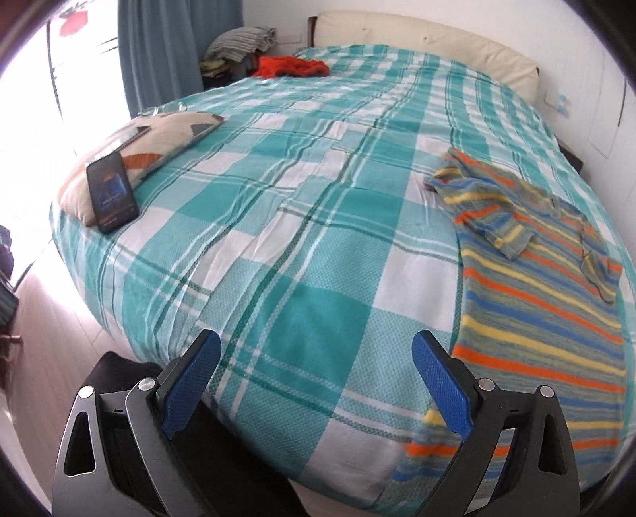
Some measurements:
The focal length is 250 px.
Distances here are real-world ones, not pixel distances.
The Euclidean distance from the spot at [487, 348] to the spot at [132, 285] measures 359 mm.
The distance of the spot at [236, 254] from the spot at [163, 344] is about 112 mm.
From the lens, the spot at [309, 470] is about 146 mm away.
Between the spot at [487, 348] and the spot at [285, 228], the one more in the foreground is the spot at [487, 348].
The camera is separated from the spot at [163, 344] by 179 mm.
In this image, the depth of the spot at [236, 254] is roughly 231 mm.
The spot at [354, 384] sits 163 mm from the camera.
